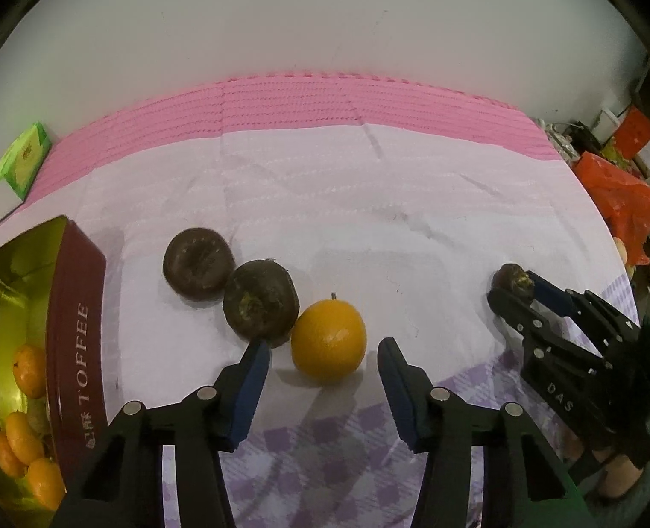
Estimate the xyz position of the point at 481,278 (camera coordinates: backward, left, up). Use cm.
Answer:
(-17.2, -11.7, -1.0)

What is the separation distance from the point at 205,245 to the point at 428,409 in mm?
128

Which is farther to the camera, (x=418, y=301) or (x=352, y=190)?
(x=352, y=190)

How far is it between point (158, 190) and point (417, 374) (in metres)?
0.218

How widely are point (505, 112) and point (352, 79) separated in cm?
31.6

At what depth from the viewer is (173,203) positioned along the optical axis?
6.81 inches

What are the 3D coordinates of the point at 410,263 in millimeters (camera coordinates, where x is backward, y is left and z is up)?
(-172, -58, 0)

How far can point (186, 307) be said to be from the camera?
0.138 m

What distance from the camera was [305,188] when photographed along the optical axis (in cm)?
19.2

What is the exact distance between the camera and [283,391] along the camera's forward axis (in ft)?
0.406

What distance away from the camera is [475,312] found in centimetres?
15.8

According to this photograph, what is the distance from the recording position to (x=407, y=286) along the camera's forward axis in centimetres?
16.3

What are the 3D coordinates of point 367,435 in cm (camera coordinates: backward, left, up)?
(-11.6, -2.3, -9.0)

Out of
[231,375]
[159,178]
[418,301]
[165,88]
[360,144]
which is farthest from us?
[165,88]

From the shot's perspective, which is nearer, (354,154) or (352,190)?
(352,190)

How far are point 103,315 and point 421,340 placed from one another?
0.674 feet

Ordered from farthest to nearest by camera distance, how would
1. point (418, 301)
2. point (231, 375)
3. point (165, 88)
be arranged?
point (165, 88), point (418, 301), point (231, 375)

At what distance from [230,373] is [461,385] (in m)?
0.134

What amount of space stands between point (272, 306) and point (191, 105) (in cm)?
28.3

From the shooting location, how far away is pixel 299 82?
11.23 inches

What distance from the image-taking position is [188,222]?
0.166 m

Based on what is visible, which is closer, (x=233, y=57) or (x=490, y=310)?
(x=490, y=310)

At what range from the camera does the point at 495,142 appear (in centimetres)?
29.7
